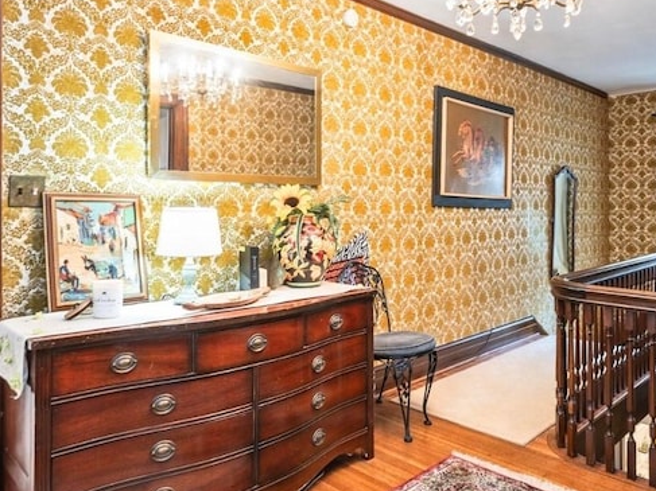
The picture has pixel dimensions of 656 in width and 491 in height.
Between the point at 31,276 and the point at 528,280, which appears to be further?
the point at 528,280

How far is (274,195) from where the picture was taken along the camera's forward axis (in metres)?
2.92

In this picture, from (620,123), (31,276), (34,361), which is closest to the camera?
(34,361)

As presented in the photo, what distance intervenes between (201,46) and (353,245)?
4.85 ft

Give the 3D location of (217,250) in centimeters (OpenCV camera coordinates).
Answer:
(-48, 2, 235)

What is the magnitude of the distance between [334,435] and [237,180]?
139cm

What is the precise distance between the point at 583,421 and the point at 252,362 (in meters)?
1.86

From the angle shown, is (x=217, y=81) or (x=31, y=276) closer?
(x=31, y=276)

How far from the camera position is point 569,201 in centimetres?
556

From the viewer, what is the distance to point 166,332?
1.95 metres

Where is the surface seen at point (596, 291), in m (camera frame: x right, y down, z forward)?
(1.34, 0.23, 2.57)

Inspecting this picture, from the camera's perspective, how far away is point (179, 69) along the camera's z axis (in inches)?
103

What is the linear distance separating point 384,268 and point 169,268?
1592 mm

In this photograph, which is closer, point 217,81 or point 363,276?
point 217,81

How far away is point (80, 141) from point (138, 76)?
1.37 feet

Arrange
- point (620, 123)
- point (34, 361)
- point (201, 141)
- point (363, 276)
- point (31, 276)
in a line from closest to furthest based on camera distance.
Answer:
1. point (34, 361)
2. point (31, 276)
3. point (201, 141)
4. point (363, 276)
5. point (620, 123)

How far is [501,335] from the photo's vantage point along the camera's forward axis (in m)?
4.81

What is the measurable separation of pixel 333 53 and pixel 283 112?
1.96ft

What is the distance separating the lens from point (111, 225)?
2.38 meters

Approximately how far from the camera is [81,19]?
7.70ft

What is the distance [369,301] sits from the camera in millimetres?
2694

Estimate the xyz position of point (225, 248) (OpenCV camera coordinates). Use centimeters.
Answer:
(-53, 2, 283)

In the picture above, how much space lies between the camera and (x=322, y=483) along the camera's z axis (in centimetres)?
247
